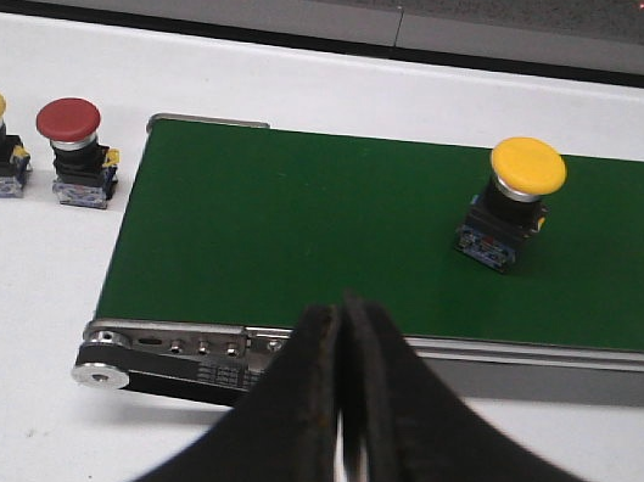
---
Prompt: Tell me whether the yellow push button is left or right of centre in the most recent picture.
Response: right

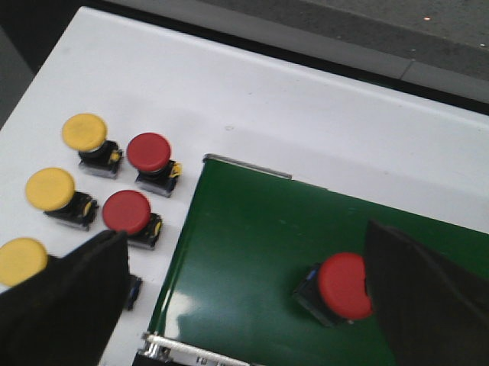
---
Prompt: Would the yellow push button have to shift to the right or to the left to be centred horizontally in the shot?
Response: right

